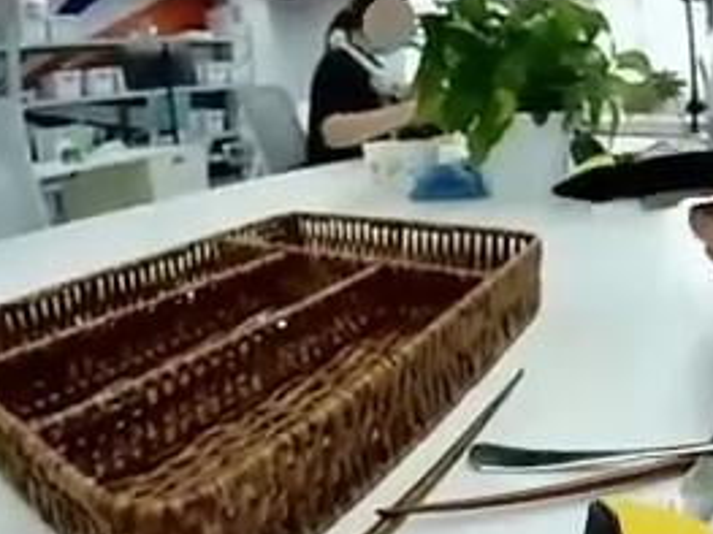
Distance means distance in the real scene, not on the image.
**What is the distance between point <188, 120> and point <123, 245>, measured point to point?**
About 3362 mm

**What's the depth of point <649, 397> in this frame?**
About 271 mm

**depth check: point <342, 107> beyond point <210, 337>?**
Yes

**hey which is further back, point <123, 245> or point <188, 120>**
Point <188, 120>

**distance camera point <611, 519>**
About 98 mm

